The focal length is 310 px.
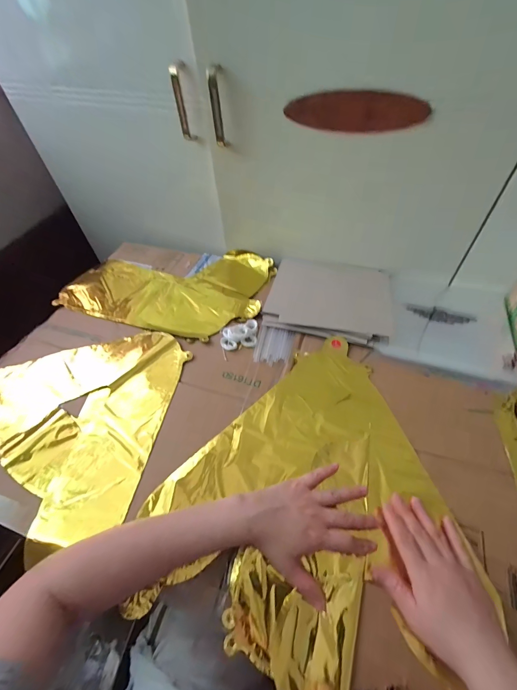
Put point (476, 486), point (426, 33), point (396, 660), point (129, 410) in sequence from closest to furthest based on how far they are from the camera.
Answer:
point (396, 660)
point (476, 486)
point (129, 410)
point (426, 33)

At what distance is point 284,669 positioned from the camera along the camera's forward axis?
29.5cm

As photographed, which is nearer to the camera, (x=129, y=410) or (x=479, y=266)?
(x=129, y=410)

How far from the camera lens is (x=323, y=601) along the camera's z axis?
326mm

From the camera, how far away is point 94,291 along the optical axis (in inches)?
26.03

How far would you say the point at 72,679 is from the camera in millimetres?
706

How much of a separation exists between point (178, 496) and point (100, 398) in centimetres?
20.2

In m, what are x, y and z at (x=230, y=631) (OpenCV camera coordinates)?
(-0.029, 0.296, 0.318)

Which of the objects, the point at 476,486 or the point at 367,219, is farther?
the point at 367,219

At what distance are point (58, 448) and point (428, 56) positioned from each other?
2.935 feet

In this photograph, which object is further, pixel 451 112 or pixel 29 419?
pixel 451 112

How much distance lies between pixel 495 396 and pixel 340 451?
249 millimetres

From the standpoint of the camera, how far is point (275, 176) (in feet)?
1.983

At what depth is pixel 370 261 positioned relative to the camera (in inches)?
27.25

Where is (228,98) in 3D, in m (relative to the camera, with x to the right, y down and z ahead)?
(-0.045, -0.375, 0.475)

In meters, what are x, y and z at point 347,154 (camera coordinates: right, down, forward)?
(0.176, -0.374, 0.613)

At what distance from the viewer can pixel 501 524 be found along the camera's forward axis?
35.8 centimetres

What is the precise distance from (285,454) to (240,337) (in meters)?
0.209

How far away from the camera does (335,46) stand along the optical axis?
1.843 feet

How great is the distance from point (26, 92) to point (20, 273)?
427 millimetres

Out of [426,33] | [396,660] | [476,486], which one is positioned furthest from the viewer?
[426,33]

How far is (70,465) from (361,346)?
18.60 inches

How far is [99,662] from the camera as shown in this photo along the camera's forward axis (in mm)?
679
